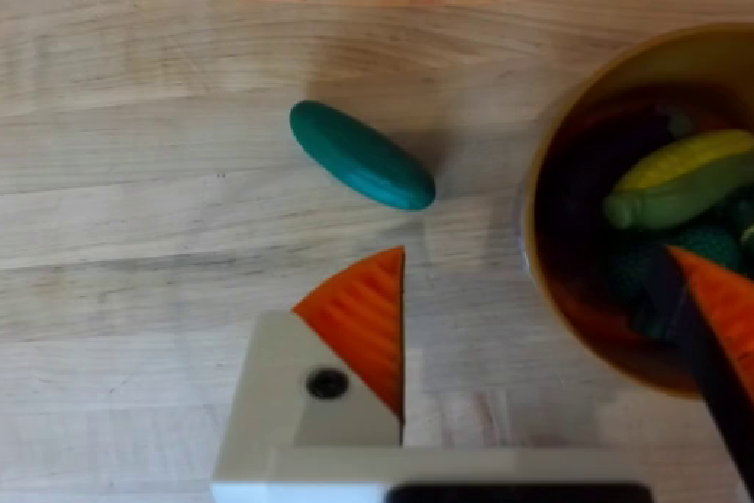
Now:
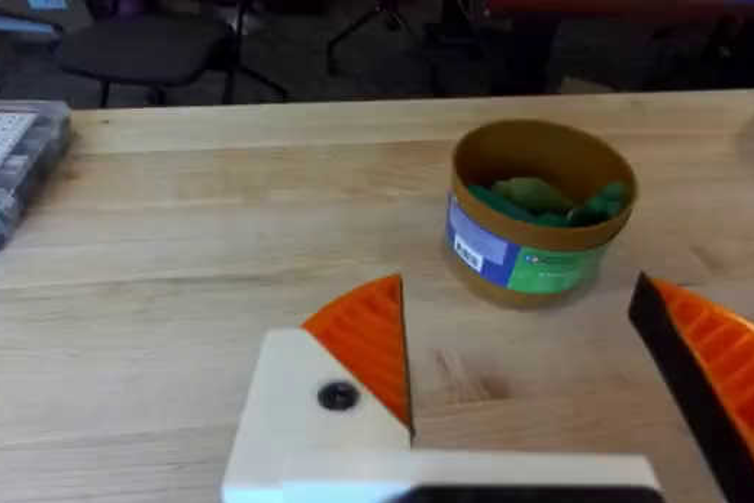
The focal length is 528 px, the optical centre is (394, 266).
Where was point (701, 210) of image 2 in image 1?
out of view
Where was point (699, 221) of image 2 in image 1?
out of view
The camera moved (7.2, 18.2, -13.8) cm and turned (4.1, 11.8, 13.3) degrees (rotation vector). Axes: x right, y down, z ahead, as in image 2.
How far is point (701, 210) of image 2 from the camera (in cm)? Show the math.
In image 1: out of view, so can't triangulate
Estimated depth ≈ 46.5 cm
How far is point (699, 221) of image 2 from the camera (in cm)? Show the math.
In image 1: out of view, so can't triangulate
Estimated depth ≈ 46.2 cm
